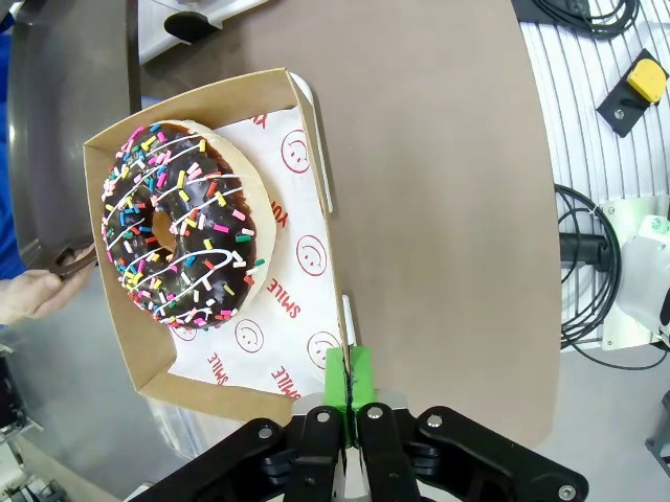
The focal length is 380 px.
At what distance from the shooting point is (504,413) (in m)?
0.43

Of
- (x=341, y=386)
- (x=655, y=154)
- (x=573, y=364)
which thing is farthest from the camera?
(x=573, y=364)

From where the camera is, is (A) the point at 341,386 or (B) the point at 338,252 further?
(B) the point at 338,252

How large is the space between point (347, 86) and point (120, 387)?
8.122ft

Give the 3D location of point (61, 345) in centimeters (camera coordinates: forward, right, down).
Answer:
(233.4, -210.9, 68.9)

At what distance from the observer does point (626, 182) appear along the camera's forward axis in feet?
1.44

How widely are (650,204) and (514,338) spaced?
31.4 centimetres

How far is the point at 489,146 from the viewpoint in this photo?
0.38m

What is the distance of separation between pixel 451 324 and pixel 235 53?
1.475 ft

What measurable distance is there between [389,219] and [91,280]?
224.3 centimetres

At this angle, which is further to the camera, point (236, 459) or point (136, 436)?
point (136, 436)

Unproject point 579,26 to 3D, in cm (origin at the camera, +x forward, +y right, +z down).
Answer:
(39.9, 36.1, -33.9)

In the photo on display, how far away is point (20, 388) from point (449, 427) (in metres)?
4.74

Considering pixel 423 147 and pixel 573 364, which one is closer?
pixel 423 147

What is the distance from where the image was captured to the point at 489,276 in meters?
0.41

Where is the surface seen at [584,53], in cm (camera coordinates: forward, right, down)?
(42.3, 37.7, -30.6)

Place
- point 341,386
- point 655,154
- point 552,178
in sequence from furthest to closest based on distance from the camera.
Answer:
point 655,154
point 552,178
point 341,386

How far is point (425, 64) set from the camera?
0.38 meters

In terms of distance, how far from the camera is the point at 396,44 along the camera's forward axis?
0.38 metres

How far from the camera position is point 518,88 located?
1.157ft

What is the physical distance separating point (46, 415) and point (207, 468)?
4.26m

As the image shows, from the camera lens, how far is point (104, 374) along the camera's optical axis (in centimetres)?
217.8

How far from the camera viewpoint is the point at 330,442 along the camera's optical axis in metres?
0.09
